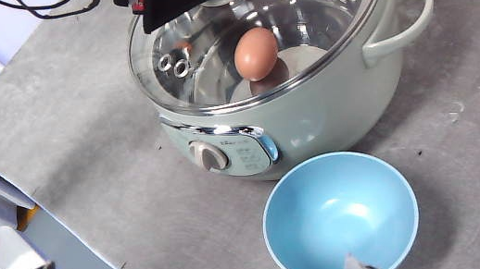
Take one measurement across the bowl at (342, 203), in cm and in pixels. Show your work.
Real size ≈ 12.1 cm
Edges: (267, 244), (415, 195)
Apparent size = √((415 - 267)² + (244 - 195)²) = 156 px
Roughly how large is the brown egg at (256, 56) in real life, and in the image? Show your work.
Real size ≈ 5.1 cm
Edges: (256, 28), (256, 80)
Apparent size = 80 - 28 = 52 px
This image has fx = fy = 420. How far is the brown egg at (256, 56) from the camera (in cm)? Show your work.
Distance from the camera = focal length · real size / apparent size = 420 · 5.1 / 52 = 41.2 cm
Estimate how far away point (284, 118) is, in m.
0.334
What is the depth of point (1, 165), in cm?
68.1
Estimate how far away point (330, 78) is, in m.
0.316
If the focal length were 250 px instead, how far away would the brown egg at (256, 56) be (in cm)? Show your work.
Distance from the camera = focal length · real size / apparent size = 250 · 5.1 / 52 = 24.5 cm
